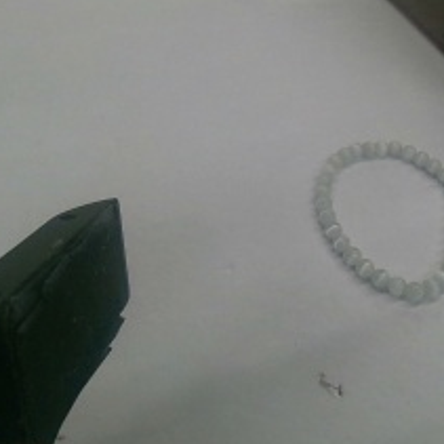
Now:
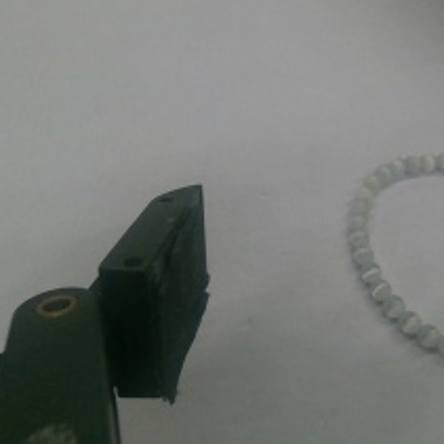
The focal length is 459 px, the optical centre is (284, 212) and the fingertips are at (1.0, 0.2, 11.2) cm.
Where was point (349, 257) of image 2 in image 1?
[313, 220]
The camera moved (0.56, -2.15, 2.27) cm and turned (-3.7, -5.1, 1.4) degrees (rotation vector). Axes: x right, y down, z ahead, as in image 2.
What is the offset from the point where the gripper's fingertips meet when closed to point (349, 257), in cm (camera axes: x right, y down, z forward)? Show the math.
Match in image 1: (313, 220)
Lens distortion: small
Corrected for the turn = (313, 220) rotated by (3.7, 5.1, -1.4) degrees = (354, 189)
Disparity in y = 189 - 257 = -68 px
Pixels from centre = 189 - 212 = -23 px
Depth = (focal length × move down - pixels from centre × move ahead) / disparity = (459 × (-2.15) - (-23) × 2.27) / (-68) = (-986.85 - (-52.21)) / (-68) = -934.64 / (-68) = 13.7 cm
Right of the camera = (x - centre x) × depth / focal length = (349 - 284) × 13.7 / 459 = 1.9 cm
Down from the camera = (y - centre y) × depth / focal length = (257 - 212) × 13.7 / 459 = 1.3 cm
From the fingertips = (right, down, depth) - fingertips = (1.9, 1.3, 13.7) - (1.0, 0.2, 11.2) = (0.9, 1.1, 2.5) cm
Between the fingers? no
